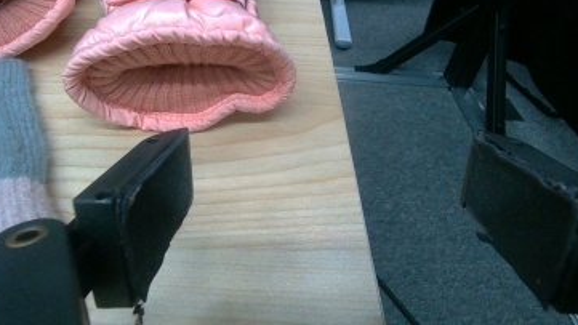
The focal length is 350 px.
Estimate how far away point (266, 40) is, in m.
0.14
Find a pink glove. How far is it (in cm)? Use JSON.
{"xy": [181, 61], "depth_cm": 15.1}
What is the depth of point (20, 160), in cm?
13.7
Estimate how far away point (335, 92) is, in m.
0.21
